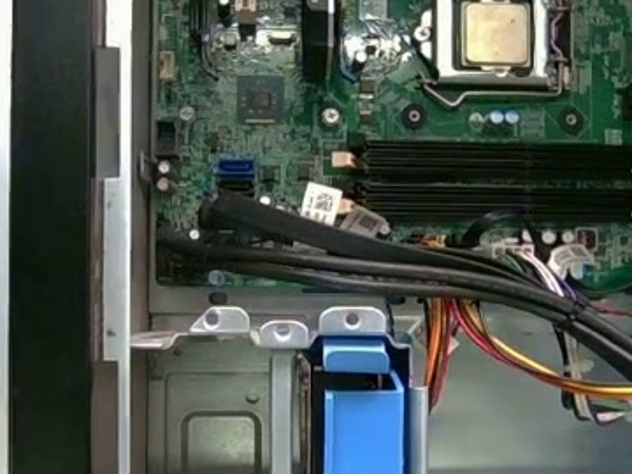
Please tell me the depth of the cage at (209, 443) as seen from the camera. The cage at (209, 443) sits 32.1 cm from the camera.
between the disk at (360, 432) and the point at (346, 257) which is further from camera Of the two, the disk at (360, 432) and the point at (346, 257), the farther is the point at (346, 257).
Can you tell how far the point at (603, 114) is from the camera? Measured from the camera, the point at (603, 114) is 33.5 cm away.
What distance separates the cage at (209, 443) from the disk at (360, 432)? A straight line from the cage at (209, 443) to the disk at (360, 432) would be 16.6 cm long.
Which one is less deep in the scene, the point at (348, 364) or the point at (141, 388)? The point at (348, 364) and the point at (141, 388) differ in depth, and the closer of them is the point at (348, 364).
